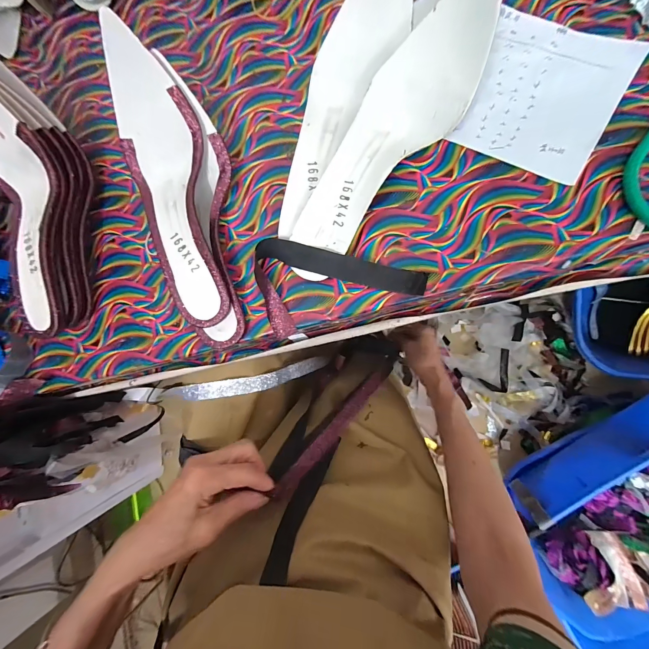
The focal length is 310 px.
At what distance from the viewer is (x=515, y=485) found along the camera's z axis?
68.6cm

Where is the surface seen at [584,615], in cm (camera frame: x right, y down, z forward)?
(63.7, 71.2, 76.2)

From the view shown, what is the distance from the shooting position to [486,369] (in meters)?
0.91

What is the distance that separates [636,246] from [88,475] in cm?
93.4

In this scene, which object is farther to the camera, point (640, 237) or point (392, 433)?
point (392, 433)

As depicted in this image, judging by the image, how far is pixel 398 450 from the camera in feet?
1.43

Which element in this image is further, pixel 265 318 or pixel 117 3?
pixel 117 3

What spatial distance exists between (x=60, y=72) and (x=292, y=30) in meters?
0.29

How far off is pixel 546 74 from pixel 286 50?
0.26 metres

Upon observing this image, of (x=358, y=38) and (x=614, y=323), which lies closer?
(x=358, y=38)

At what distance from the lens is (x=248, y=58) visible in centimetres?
33.8

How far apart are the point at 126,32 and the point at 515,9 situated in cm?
35.0

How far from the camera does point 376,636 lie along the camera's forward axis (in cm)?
22.8

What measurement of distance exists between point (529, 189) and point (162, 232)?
35.0 centimetres

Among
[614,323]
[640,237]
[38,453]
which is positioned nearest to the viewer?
[640,237]

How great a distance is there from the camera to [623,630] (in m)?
0.74

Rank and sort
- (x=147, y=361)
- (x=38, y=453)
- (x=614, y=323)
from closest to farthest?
(x=147, y=361) → (x=38, y=453) → (x=614, y=323)

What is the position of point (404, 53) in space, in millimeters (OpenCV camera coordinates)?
(67, -226, 260)

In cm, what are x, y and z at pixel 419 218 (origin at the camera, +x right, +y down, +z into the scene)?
(9.1, -10.2, 29.9)

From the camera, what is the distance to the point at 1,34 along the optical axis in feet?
1.29

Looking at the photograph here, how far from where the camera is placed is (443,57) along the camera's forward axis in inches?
9.88

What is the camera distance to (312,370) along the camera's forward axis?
49.4 cm

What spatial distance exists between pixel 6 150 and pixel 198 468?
371 millimetres
